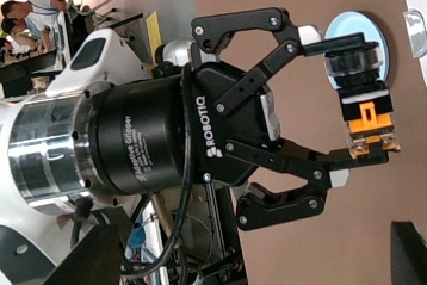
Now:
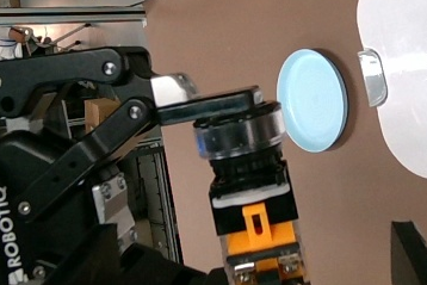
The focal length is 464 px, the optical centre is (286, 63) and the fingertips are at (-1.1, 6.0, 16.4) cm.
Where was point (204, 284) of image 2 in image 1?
[328, 157]
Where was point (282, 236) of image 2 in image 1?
[383, 122]
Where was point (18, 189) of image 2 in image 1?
[212, 97]
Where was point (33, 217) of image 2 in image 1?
[225, 114]
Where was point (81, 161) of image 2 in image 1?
[258, 78]
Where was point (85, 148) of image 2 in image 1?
[260, 70]
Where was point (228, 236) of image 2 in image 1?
[350, 122]
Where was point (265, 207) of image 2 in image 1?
[373, 104]
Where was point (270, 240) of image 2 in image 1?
[376, 124]
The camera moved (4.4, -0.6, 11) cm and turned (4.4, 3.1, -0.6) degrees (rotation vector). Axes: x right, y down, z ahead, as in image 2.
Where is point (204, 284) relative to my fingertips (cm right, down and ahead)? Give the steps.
In image 1: (328, 157)
Lens distortion: small
Without the rotation = (328, 157) rotated by (-4.4, -3.1, 0.6) degrees = (302, 195)
Disparity in x = 302 - 204 = 98 px
Pixels from centre = 302 - 286 = 16 px
Depth = (focal length · move right - pixels from centre · move ahead) / disparity = (464 · 4.4 - 16 · 11) / 98 = (2041.6 - 176) / 98 = 1865.6 / 98 = 19.0 cm
Right of the camera ≈ -3.4 cm
Down from the camera ≈ 9.2 cm
Offset = (right, down, depth) - fingertips = (-3.4, 9.2, 19.0) - (-1.1, 6.0, 16.4) = (-2.3, 3.2, 2.6) cm
Between the fingers? no
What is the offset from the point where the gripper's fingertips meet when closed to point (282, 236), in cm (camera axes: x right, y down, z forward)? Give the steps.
In image 1: (383, 122)
Lens distortion: small
Without the rotation = (383, 122) rotated by (-4.4, -3.1, 0.6) degrees = (357, 159)
Disparity in y = 159 - 236 = -77 px
Pixels from centre = 159 - 63 = 96 px
Depth = (focal length · move down - pixels from centre · move ahead) / disparity = (464 · (-0.6) - 96 · 11) / (-77) = (-278.4 - 1056) / (-77) = -1334.4 / (-77) = 17.3 cm
Right of the camera = (x - centre x) · depth / focal length = (282 - 286) · 17.3 / 464 = -0.1 cm
Down from the camera = (y - centre y) · depth / focal length = (236 - 63) · 17.3 / 464 = 6.5 cm
Offset = (right, down, depth) - fingertips = (-0.1, 6.5, 17.3) - (-1.1, 6.0, 16.4) = (1.0, 0.5, 0.9) cm
Between the fingers? maybe
